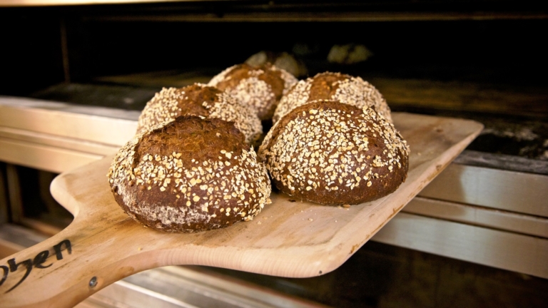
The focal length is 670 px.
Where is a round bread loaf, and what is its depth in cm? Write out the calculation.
Location: (189, 177)
Endpoints: (108, 175), (267, 177)
Span in pixels = √((267 - 108)² + (177 - 175)²) = 159 px
Physical span ≈ 18.0 cm
Depth = focal length · physical span / span in pixels = 670 · 18.0 / 159 = 75.8 cm
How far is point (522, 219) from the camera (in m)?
0.939
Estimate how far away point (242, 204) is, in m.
0.753
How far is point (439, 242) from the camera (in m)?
1.007
